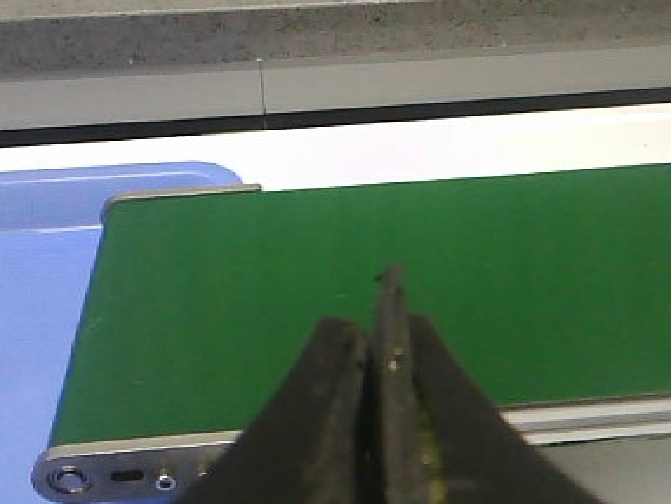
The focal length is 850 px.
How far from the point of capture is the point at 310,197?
0.431 m

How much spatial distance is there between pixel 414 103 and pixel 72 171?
0.244m

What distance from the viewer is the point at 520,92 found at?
24.23 inches

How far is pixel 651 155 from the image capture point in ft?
1.847

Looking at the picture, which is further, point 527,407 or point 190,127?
point 190,127

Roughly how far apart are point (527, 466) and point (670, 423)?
283 millimetres

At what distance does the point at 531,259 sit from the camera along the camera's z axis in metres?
0.388

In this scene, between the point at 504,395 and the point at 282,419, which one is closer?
the point at 282,419

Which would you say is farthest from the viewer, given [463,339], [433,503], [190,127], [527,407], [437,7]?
[190,127]

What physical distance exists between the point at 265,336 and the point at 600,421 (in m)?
0.137

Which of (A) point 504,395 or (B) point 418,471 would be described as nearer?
(B) point 418,471

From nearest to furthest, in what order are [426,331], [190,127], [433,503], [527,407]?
[433,503] < [426,331] < [527,407] < [190,127]

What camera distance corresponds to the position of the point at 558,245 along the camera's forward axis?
394 millimetres

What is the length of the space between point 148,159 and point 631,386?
36.9 centimetres

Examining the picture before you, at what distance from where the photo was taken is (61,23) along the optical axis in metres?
0.546

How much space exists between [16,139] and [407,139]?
0.904ft

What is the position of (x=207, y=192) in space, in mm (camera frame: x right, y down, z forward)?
(-65, -31, 435)

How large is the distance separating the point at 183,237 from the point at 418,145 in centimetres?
23.2

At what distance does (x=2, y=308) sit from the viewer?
471 millimetres

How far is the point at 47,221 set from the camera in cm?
51.9

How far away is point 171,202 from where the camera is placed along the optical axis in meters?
0.430

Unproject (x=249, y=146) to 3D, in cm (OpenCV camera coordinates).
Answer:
(-6.1, -7.4, 59.9)

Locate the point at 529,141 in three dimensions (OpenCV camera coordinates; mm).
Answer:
(135, -77, 585)
